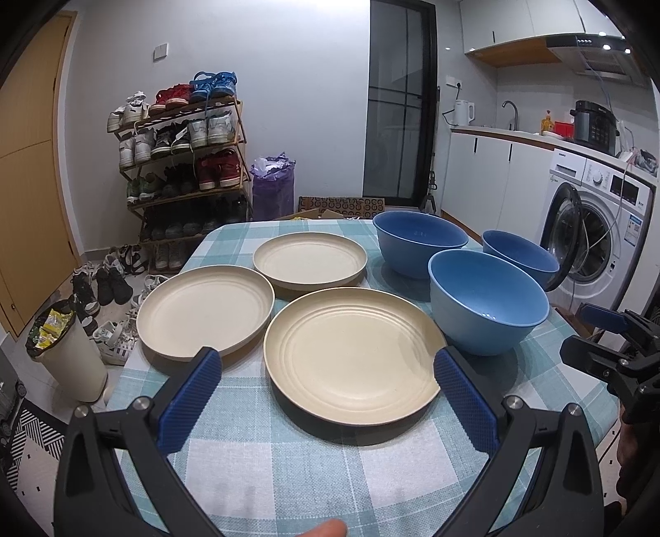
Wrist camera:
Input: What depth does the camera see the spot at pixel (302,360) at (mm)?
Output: The spot at pixel (302,360) is at a depth of 260 mm.
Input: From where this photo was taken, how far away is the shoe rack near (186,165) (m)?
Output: The distance from the camera to the shoe rack near (186,165) is 1.049 m.
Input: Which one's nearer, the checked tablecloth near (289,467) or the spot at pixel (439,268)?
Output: Looking at the checked tablecloth near (289,467) and the spot at pixel (439,268), what sits nearer the lens is the checked tablecloth near (289,467).
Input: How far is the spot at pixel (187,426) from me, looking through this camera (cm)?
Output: The camera sees the spot at pixel (187,426) at a depth of 6.8 cm.
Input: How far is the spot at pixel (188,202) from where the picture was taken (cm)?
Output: The spot at pixel (188,202) lies at roughly 119.8 cm from the camera.
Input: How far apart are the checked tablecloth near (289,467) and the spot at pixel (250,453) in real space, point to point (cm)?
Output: The Euclidean distance from the checked tablecloth near (289,467) to the spot at pixel (250,453) measures 3.5 cm.
